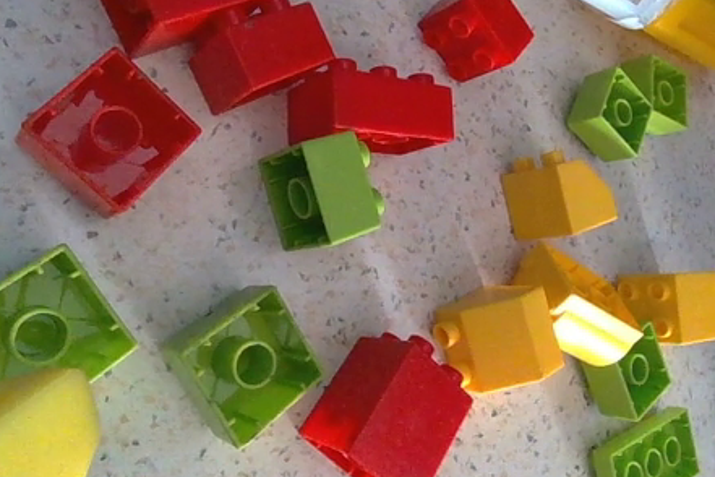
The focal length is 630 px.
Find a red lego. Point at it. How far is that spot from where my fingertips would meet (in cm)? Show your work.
Where the fingertips would meet: pixel (405, 404), depth ≈ 9.3 cm
Red lego: pixel (389, 414), depth ≈ 18.7 cm
Forward = object depth - fingertip depth = 18.7 - 9.3 = 9.4 cm
Right of the fingertips ≈ -0.3 cm
Down from the fingertips ≈ 3.7 cm
Total distance = √(forward² + right² + down²) = √(9.4² + (-0.3)² + 3.7²) = 10.1 cm
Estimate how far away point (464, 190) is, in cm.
25.9
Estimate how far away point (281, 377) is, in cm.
18.4
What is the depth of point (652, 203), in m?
0.337
